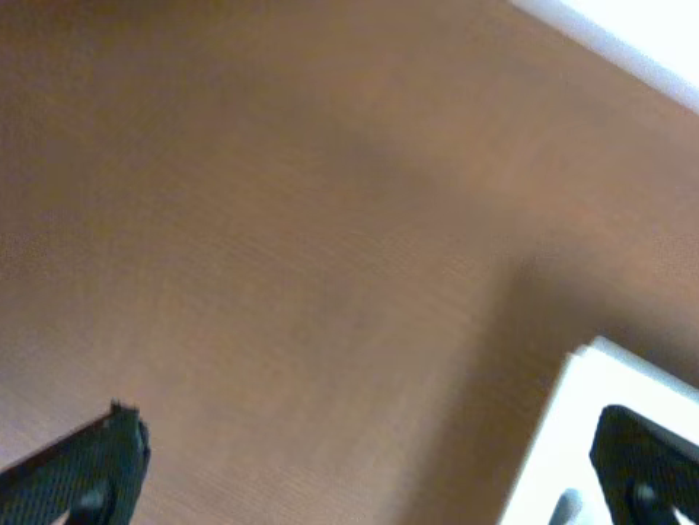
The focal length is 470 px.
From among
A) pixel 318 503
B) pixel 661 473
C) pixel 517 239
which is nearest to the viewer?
pixel 661 473

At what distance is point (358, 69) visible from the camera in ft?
1.007

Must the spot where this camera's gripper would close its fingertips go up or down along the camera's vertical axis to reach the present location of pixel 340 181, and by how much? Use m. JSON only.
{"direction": "up", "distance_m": 0.084}

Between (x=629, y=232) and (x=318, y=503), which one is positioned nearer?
(x=318, y=503)

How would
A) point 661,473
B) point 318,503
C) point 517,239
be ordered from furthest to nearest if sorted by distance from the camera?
point 517,239 > point 318,503 > point 661,473

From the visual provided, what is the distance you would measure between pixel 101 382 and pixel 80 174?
12.3 centimetres

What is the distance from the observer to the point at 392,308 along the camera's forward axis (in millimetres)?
286

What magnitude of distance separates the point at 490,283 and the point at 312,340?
0.115m

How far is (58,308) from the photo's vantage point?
27.6 cm

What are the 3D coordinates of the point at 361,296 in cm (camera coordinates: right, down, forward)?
(0.8, 2.1, 28.6)

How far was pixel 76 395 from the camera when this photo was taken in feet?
0.886

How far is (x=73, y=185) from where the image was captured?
286 millimetres

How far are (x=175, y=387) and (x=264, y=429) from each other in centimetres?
5.6

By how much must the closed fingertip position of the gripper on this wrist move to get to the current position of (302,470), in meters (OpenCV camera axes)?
(-0.031, 0.085, 0.176)

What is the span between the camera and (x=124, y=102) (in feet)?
0.968

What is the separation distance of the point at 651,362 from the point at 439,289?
147 millimetres

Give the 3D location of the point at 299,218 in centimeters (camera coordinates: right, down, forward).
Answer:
(-3.0, -2.7, 29.1)

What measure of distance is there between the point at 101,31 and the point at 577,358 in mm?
360

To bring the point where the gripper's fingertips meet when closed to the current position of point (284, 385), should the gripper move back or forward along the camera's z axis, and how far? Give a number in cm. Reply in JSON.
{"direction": "forward", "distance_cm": 18.2}

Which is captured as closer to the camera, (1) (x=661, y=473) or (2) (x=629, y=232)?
(1) (x=661, y=473)

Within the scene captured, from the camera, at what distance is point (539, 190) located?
0.994 ft

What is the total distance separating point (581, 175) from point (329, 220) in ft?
0.559

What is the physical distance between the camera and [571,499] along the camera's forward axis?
0.276m

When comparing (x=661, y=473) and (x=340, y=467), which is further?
(x=340, y=467)

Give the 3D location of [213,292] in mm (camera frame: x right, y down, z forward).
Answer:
(-80, 18, 282)

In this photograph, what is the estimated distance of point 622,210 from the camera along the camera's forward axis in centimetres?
30.5

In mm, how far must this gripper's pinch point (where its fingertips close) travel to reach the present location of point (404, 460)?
199
